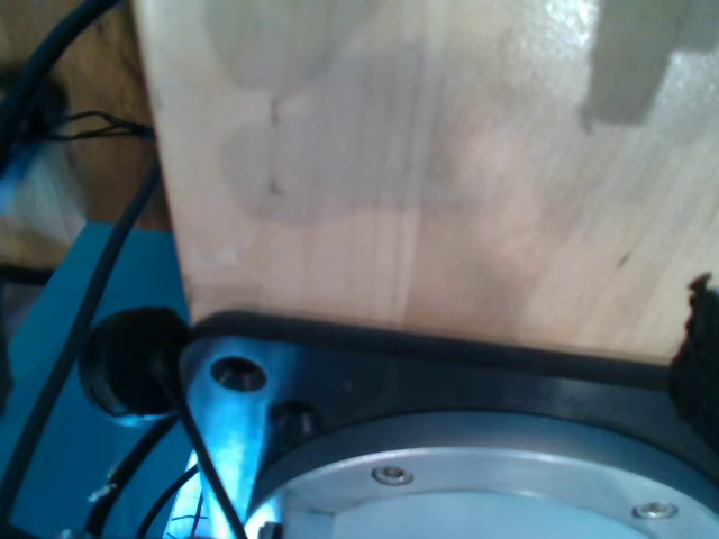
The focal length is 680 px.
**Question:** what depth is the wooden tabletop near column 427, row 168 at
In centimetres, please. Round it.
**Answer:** 10 centimetres.

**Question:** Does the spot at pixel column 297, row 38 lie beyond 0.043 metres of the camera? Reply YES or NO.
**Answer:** YES.

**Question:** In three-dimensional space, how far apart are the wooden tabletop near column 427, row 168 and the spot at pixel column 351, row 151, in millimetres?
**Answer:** 12 millimetres.

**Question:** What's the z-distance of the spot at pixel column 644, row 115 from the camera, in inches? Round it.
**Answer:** 4 inches.

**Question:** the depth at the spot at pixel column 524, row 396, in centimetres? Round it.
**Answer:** 13 centimetres.

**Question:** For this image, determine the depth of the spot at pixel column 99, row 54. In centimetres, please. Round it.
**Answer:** 106 centimetres.

